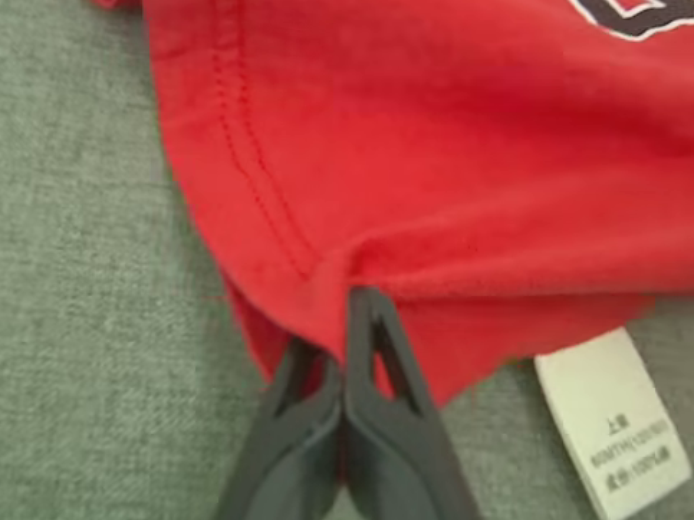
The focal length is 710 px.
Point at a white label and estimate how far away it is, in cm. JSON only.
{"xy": [611, 417], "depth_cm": 13.1}
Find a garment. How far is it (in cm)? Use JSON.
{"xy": [572, 84], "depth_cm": 16.5}
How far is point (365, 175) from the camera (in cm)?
14.5
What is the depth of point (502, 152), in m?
0.161
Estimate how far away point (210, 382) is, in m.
0.113
